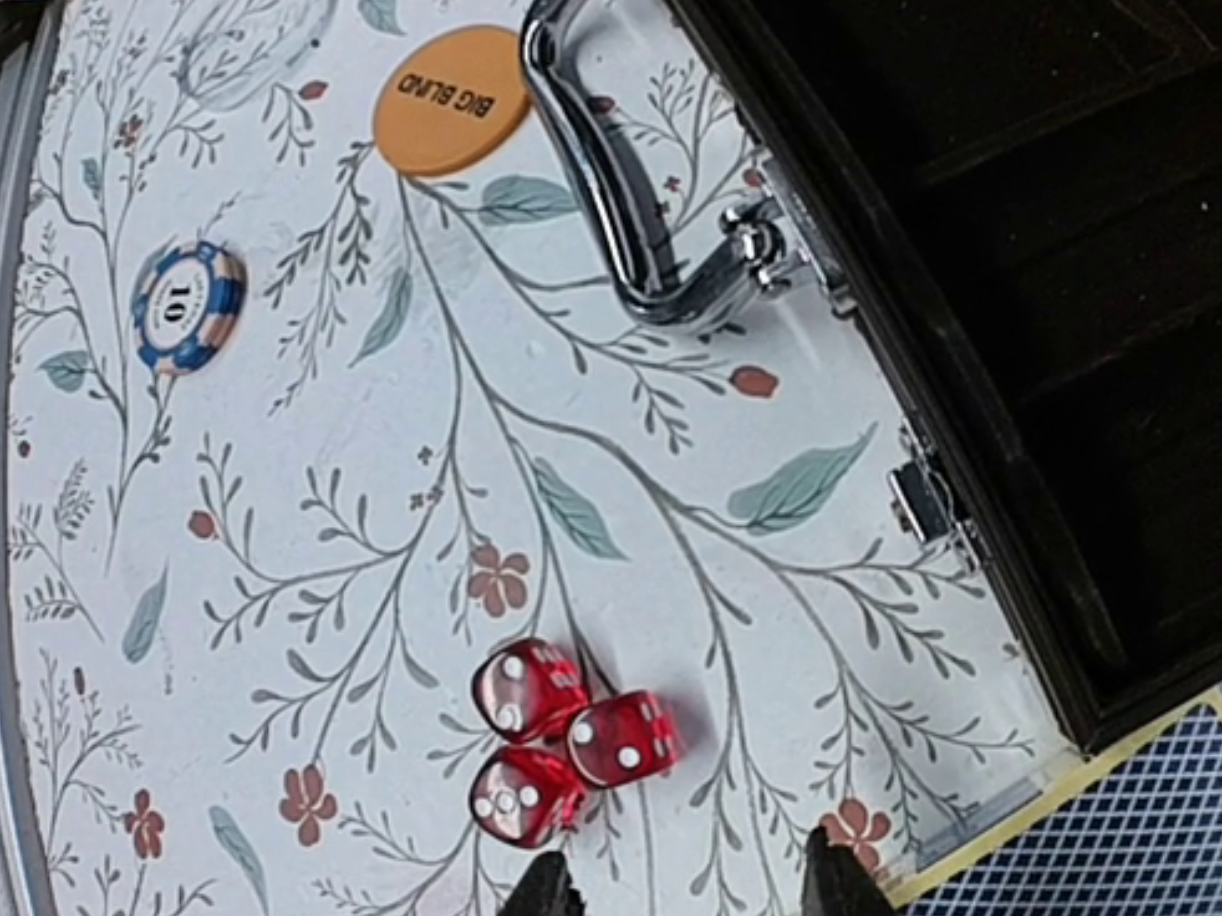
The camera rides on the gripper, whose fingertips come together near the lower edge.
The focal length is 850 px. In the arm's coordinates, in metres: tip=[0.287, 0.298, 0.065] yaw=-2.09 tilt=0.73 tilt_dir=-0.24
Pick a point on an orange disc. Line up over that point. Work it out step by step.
Orange disc: pixel (454, 105)
Going straight down, the gripper lands at: (768, 807)
Offset right in the image ≈ -0.074 m
Offset up in the image ≈ 0.168 m
Image right, in the arm's axes = (cos(yaw), sin(yaw)) = (cos(-2.09), sin(-2.09)) = (-0.496, -0.868)
Image up, in the arm's axes = (-sin(yaw), cos(yaw)) = (0.868, -0.496)
Move = offset right · image right + offset up · image up = -0.074 · (-0.496, -0.868) + 0.168 · (0.868, -0.496) = (0.183, -0.019) m
Target = tip + move = (0.287, 0.298) + (0.183, -0.019) = (0.470, 0.279) m
Length of the move = √(0.183² + (-0.019)²) = 0.184 m
Lined up before moving (within 0.02 m)? 0.184 ≥ 0.02, so no
